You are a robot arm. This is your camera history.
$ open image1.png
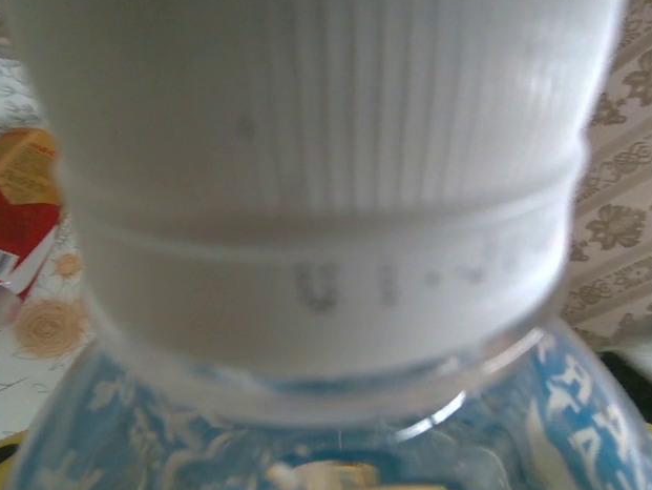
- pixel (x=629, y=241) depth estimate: 55.1 cm
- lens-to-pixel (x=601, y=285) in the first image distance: 57.8 cm
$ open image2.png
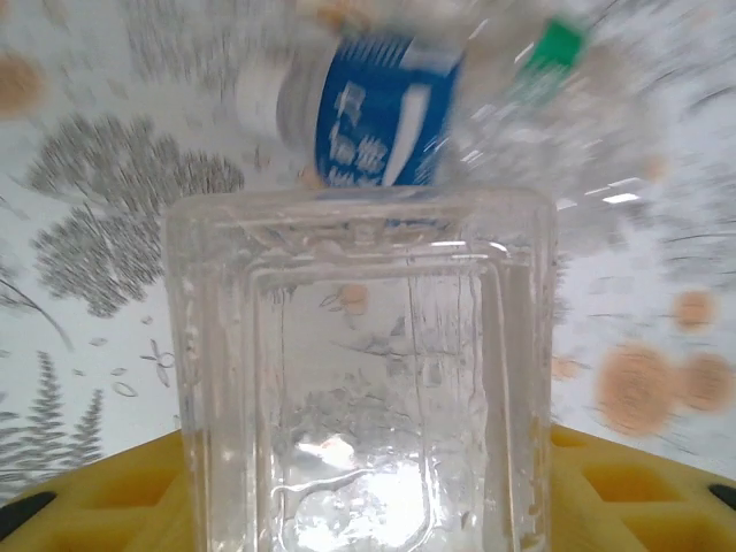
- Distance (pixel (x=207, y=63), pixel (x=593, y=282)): 22.0 cm
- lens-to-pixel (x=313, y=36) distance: 22.1 cm
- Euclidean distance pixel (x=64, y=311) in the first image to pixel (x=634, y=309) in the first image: 67.9 cm
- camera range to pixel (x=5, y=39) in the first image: 42.2 cm
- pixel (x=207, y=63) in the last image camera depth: 21.1 cm
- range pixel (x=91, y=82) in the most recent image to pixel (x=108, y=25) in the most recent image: 2.9 cm
